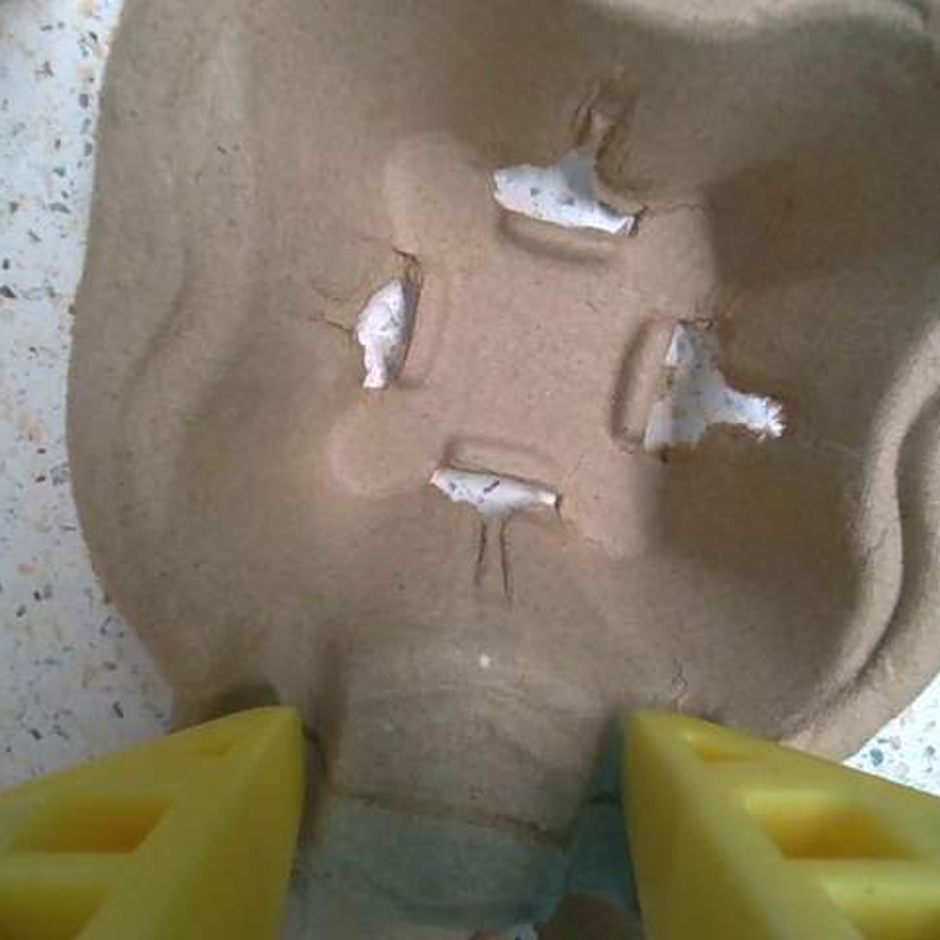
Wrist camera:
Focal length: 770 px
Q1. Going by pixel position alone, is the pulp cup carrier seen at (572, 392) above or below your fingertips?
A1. above

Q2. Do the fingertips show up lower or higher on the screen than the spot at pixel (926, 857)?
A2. higher

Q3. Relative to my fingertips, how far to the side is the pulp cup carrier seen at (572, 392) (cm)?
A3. right: 2

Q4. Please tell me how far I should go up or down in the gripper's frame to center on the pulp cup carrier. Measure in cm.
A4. up: 3

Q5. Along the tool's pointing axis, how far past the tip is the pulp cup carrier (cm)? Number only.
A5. 5

